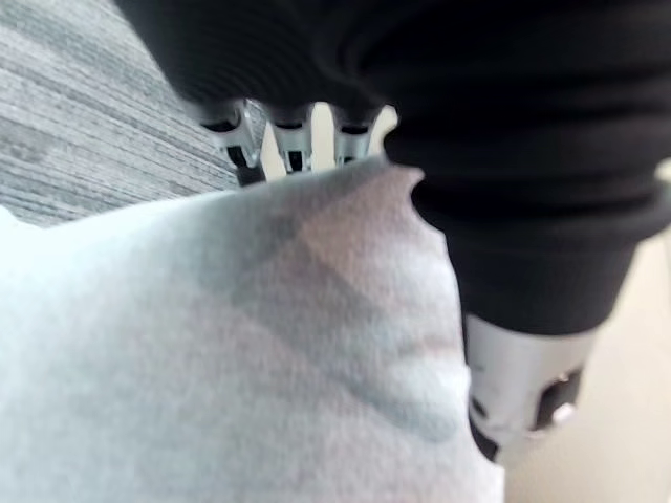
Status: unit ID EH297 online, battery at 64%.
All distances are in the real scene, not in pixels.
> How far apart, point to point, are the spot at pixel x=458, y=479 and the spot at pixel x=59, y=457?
132 mm
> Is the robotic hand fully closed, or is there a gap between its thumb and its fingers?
There is a gap between the thumb and the fingers, so the hand is not fully closed.
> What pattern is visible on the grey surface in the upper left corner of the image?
Fine streaks or stripes
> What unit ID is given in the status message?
The unit ID given is EH297.
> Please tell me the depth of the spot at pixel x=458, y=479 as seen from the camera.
107 mm
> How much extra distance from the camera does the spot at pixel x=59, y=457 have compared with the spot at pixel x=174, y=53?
30 mm
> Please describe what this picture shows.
The picture shows a close view of a black and silver robotic hand at a pale grey piece of fabric, with a streaked grey surface at the upper left and a plain beige surface at the right.
